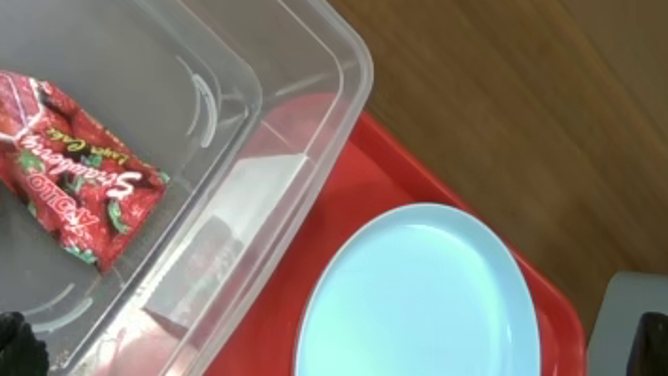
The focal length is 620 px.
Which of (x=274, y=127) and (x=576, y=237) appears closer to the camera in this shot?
(x=274, y=127)

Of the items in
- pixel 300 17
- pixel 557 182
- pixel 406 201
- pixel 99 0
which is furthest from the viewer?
pixel 557 182

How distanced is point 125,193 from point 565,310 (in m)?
0.318

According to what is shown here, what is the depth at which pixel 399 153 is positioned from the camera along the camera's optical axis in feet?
1.233

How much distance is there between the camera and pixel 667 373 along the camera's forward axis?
87 millimetres

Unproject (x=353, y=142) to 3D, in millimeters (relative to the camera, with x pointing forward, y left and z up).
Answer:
(371, -12, 28)

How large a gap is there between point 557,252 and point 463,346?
4.81 inches

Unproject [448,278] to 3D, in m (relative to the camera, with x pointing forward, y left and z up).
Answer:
(0.402, -0.074, -0.058)

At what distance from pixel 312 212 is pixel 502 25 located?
0.231 metres

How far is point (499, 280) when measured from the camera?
16.42 inches

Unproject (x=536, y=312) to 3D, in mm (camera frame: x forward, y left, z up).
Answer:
(443, -144, -88)

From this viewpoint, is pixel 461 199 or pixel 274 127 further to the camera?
pixel 461 199

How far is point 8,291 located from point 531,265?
32.5cm

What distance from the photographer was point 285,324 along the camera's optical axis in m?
0.338

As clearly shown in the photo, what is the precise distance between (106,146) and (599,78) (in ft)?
1.391

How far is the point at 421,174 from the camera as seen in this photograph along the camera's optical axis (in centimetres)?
38.4

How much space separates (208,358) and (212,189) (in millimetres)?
116

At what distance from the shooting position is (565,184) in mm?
487

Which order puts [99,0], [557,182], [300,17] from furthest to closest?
[557,182]
[99,0]
[300,17]

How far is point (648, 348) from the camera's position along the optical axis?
92 mm

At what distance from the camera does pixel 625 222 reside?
524mm

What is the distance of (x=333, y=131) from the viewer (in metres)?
0.246

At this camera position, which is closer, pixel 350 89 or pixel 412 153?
pixel 350 89
